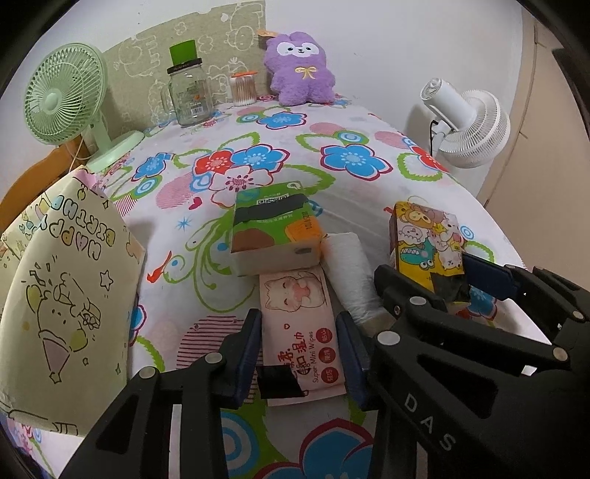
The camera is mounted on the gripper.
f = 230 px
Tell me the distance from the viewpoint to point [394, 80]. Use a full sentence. The distance from the camera to point [394, 80] is 48 centimetres.
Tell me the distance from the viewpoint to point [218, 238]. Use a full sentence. The distance from the camera to point [218, 238] is 17 centimetres.
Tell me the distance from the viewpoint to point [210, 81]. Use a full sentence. The distance from the camera to point [210, 81] is 40 centimetres.
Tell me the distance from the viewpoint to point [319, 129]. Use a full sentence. The distance from the camera to point [319, 129] is 29 centimetres.
